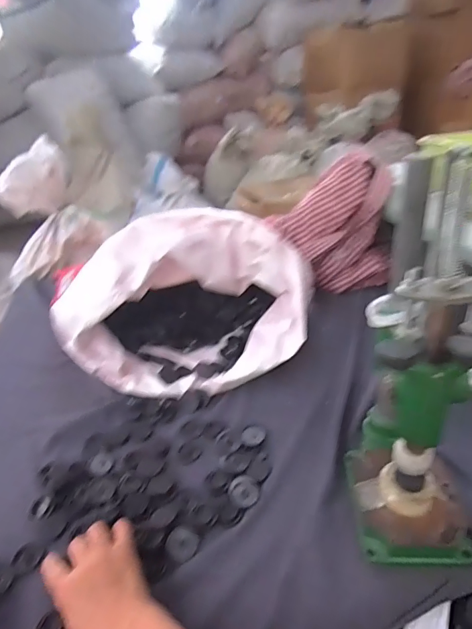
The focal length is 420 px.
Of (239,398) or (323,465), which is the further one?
(239,398)

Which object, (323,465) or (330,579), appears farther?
(323,465)

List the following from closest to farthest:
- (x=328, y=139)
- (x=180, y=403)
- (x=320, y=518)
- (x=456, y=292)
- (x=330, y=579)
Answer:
(x=456, y=292), (x=330, y=579), (x=320, y=518), (x=180, y=403), (x=328, y=139)

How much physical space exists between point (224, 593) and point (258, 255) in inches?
18.58

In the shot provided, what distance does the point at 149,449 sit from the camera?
1.997ft

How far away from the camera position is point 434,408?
39.8 cm

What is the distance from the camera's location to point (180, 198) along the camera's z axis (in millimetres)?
2546

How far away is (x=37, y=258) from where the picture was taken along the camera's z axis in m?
1.145

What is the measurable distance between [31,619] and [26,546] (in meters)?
0.086

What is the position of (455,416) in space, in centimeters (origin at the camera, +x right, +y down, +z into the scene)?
(29.9, 13.8, 57.0)

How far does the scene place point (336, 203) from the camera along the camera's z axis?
0.889 meters

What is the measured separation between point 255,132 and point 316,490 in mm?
2544

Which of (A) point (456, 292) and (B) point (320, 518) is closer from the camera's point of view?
(A) point (456, 292)

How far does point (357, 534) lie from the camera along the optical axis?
471mm

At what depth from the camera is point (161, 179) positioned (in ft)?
8.519

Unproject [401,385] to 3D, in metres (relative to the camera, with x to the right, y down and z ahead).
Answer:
(0.160, 0.069, 0.406)

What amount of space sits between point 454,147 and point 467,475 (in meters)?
0.631

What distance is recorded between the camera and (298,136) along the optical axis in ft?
8.881

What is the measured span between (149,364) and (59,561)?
32.9 centimetres

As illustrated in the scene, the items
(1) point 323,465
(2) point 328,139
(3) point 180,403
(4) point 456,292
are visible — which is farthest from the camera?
(2) point 328,139

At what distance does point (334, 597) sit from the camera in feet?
1.403

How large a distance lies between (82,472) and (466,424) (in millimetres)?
522

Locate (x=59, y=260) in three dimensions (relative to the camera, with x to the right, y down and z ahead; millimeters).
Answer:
(-486, -148, 1153)
